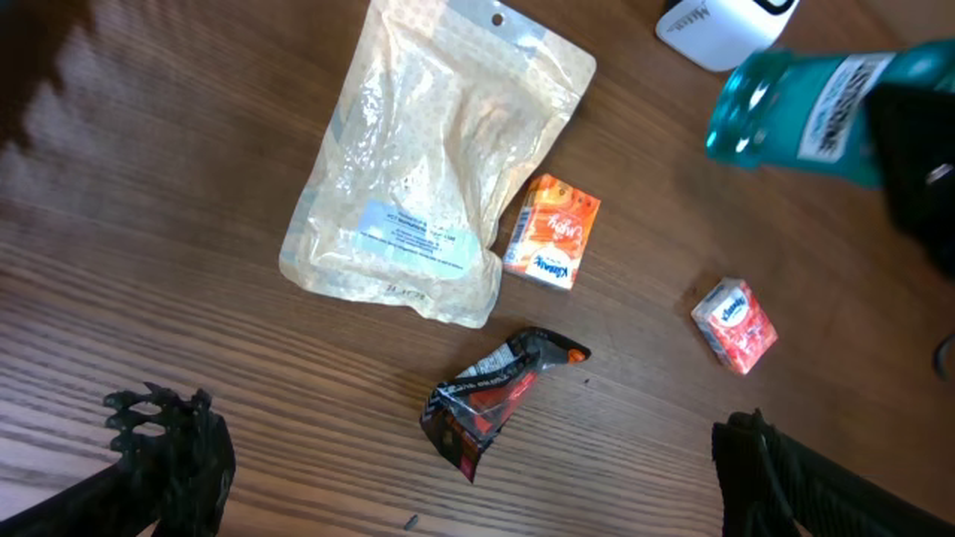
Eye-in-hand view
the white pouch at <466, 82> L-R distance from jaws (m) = left: 0.008
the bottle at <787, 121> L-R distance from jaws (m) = right: 0.184
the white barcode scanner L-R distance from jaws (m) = right: 0.193
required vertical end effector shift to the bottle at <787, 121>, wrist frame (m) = up: 0.025
